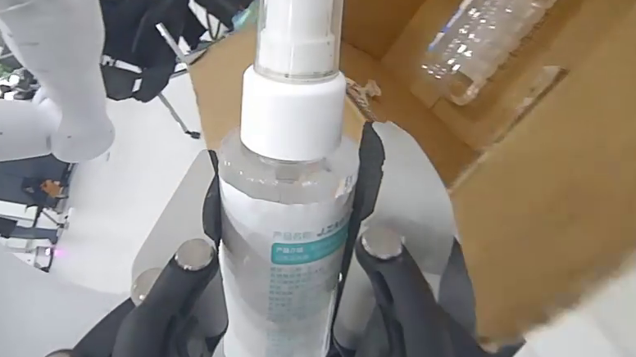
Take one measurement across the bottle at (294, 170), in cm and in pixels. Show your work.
Actual size: about 3.5 cm
Opposite edges: (218, 170), (356, 170)
Apparent size = 356 - 218 = 138 px
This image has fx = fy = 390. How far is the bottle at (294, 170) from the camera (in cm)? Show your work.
Depth = focal length * actual size / apparent size = 390 * 3.5 / 138 = 9.9 cm
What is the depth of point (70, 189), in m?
5.87
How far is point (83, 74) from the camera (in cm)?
51.0
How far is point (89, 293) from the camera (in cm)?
45.6
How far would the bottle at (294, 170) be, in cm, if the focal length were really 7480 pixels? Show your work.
Depth = focal length * actual size / apparent size = 7480 * 3.5 / 138 = 189.7 cm
